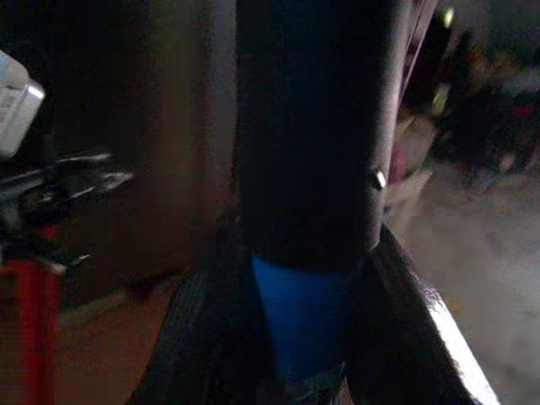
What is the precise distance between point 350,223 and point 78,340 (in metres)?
1.04

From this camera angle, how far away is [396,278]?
6.4cm

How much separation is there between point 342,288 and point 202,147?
0.86 meters

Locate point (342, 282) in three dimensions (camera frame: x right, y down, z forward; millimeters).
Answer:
(14, 15, 63)

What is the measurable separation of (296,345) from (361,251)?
0.02 meters

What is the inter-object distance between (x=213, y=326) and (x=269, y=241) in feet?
0.06

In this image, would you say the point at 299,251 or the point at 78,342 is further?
the point at 78,342

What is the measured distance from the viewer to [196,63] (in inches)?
31.76

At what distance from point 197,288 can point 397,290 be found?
0.119 ft

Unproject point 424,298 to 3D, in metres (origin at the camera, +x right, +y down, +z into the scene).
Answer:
(0.028, 0.018, 0.062)

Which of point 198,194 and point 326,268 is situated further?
point 198,194

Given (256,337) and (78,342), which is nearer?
(256,337)

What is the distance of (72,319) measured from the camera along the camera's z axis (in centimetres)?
86.4

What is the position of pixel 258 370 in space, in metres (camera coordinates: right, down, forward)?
(-0.002, 0.032, 0.064)

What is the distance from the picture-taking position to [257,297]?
6.4 cm

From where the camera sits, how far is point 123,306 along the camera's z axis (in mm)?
949

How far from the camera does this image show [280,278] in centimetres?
6.2

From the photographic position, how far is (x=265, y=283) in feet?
0.21

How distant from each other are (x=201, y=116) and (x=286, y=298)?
0.84 meters

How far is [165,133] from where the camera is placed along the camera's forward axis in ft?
2.69

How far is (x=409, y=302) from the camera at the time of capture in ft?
0.20
